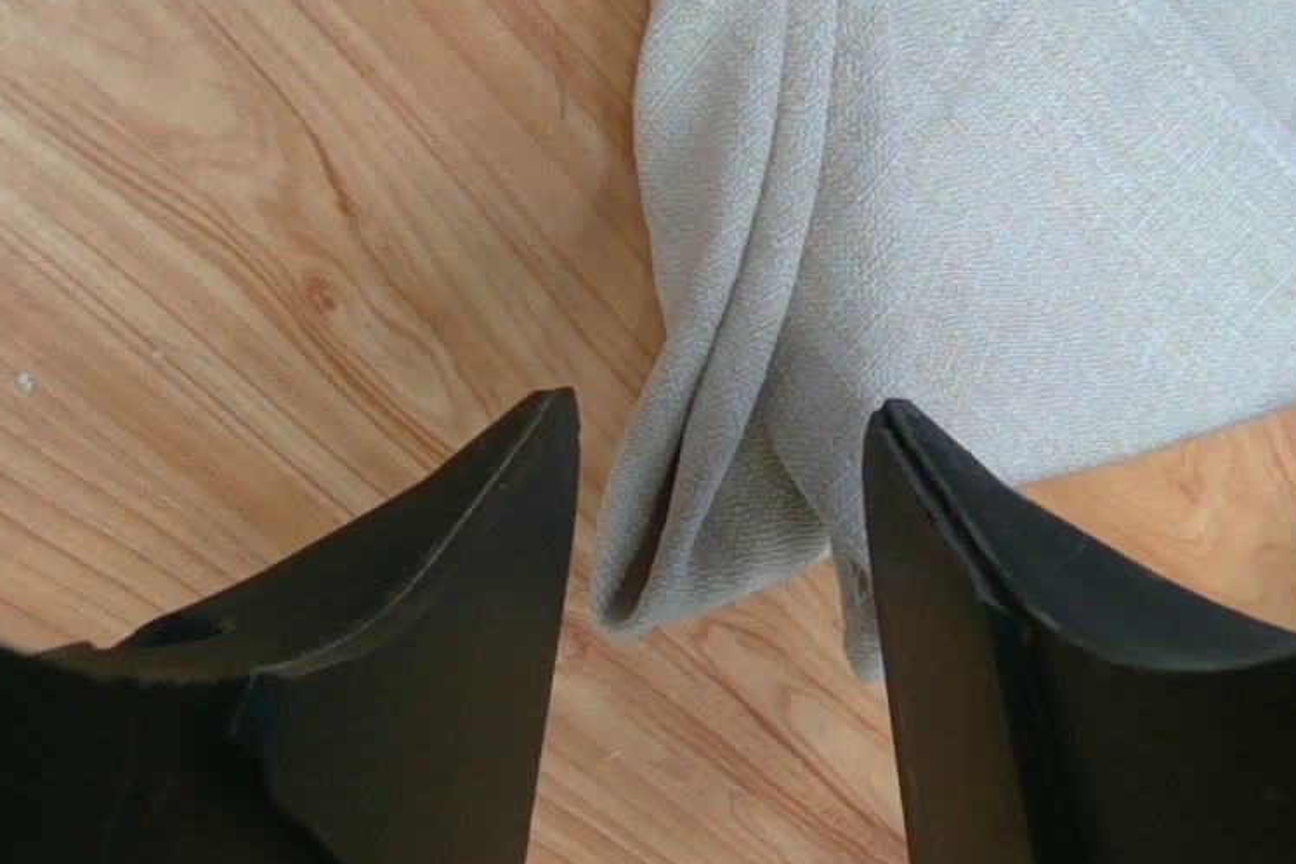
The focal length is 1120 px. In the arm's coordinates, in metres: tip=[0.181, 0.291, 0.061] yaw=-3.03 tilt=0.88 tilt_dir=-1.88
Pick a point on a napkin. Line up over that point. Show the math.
Napkin: pixel (1085, 65)
Going straight down, the gripper lands at: (636, 389)
Error right in the picture ≈ 0.102 m
Error up in the picture ≈ 0.055 m
Picture right, in the arm's axes = (cos(yaw), sin(yaw)) = (cos(-3.03), sin(-3.03)) = (-0.994, -0.111)
Picture up, in the arm's axes = (-sin(yaw), cos(yaw)) = (0.111, -0.994)
Move = error right · picture right + error up · picture up = 0.102 · (-0.994, -0.111) + 0.055 · (0.111, -0.994) = (-0.095, -0.066) m
Goal = tip + move = (0.181, 0.291) + (-0.095, -0.066) = (0.086, 0.225) m
Distance to move = √((-0.095)² + (-0.066)²) = 0.116 m
Lined up before moving (within 0.02 m)? 0.116 ≥ 0.02, so no
